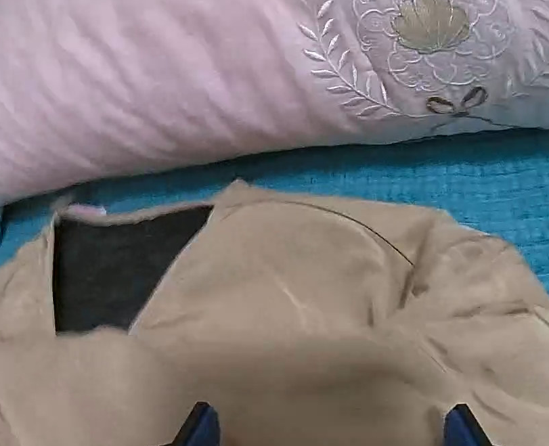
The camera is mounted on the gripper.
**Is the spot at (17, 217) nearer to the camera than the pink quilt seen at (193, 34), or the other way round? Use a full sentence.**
Of the pink quilt seen at (193, 34) and the spot at (17, 217), the lower depth value goes to the pink quilt seen at (193, 34).

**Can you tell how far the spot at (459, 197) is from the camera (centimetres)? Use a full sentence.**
The range from the camera to the spot at (459, 197) is 21.9 centimetres.

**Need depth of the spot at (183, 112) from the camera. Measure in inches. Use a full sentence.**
The estimated depth of the spot at (183, 112) from the camera is 9.4 inches.

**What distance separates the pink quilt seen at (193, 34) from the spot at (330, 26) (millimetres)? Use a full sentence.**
The spot at (330, 26) lies at a distance from the pink quilt seen at (193, 34) of about 72 millimetres.

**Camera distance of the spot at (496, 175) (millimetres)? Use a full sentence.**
From the viewpoint of this photo, the spot at (496, 175) is 218 millimetres away.

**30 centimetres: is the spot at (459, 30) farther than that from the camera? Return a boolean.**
False

